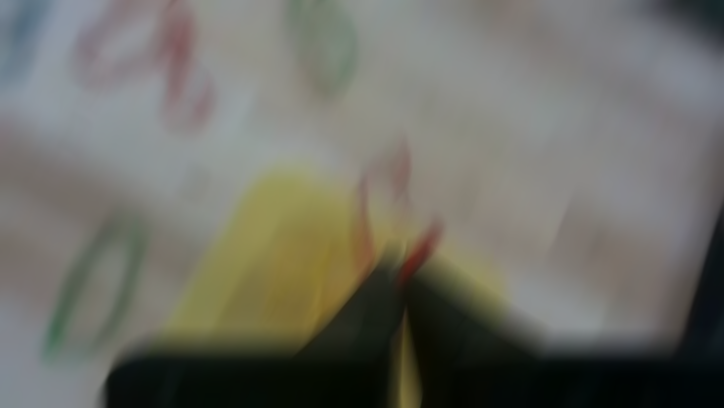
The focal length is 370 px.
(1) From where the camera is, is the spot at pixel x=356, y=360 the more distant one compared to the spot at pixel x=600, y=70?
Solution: No.
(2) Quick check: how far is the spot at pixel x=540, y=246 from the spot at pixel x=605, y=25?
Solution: 0.19 metres.
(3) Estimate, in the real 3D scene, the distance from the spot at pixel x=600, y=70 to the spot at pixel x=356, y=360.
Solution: 0.32 metres.
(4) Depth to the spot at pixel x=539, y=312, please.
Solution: 0.24 metres.
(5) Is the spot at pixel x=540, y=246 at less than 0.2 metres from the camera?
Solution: No.
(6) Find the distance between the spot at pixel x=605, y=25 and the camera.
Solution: 0.28 metres.
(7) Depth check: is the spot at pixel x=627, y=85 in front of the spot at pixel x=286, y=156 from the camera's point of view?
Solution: No.
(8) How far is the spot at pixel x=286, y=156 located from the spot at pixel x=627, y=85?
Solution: 0.26 metres.
